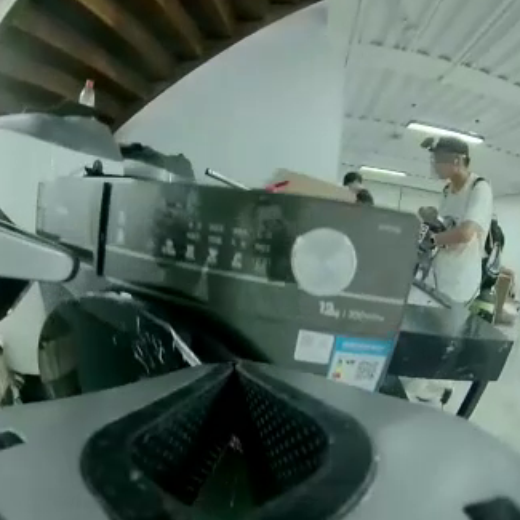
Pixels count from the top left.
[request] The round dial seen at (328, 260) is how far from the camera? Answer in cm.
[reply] 22.8 cm
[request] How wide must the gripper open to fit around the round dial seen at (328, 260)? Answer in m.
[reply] 0.065 m
